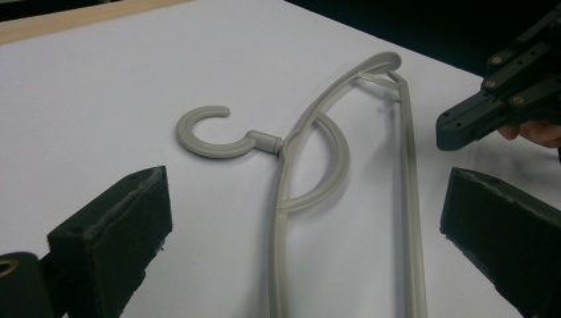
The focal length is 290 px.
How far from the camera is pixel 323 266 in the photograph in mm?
173

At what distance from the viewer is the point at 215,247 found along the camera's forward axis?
170 mm

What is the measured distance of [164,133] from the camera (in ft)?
0.750

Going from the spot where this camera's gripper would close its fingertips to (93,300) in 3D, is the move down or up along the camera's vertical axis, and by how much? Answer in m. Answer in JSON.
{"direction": "down", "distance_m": 0.022}

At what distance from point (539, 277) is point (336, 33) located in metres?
0.438

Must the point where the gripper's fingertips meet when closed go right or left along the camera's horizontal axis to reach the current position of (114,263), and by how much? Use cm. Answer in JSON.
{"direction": "left", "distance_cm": 4.7}

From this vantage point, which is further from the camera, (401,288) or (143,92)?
(143,92)

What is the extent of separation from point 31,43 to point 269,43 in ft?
0.833

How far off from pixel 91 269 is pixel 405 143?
0.267m

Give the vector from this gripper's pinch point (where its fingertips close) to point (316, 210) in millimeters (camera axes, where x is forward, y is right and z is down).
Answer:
(88, 16, 28)

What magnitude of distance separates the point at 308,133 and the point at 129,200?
202 millimetres

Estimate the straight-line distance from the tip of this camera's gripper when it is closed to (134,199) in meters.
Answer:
0.062

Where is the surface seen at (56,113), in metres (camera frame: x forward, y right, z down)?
(0.223, -0.176, -0.036)

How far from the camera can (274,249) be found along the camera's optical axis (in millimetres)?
173

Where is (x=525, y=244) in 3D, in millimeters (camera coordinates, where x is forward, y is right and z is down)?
(64, 55, 19)

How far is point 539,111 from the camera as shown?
174mm

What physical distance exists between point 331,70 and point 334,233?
228 millimetres

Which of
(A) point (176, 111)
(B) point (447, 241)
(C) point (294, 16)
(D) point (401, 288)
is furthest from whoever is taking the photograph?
(C) point (294, 16)

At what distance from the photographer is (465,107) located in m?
0.190

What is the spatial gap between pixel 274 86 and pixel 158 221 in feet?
0.794

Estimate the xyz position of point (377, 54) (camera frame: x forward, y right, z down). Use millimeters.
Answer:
(380, 129, -138)

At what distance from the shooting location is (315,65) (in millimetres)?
356

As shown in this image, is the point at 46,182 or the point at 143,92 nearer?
the point at 46,182

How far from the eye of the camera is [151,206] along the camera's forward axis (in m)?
0.081

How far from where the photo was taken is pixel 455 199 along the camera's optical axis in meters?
0.083

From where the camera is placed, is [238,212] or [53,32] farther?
[53,32]

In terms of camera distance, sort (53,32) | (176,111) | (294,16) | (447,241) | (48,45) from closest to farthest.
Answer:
(447,241)
(176,111)
(48,45)
(53,32)
(294,16)
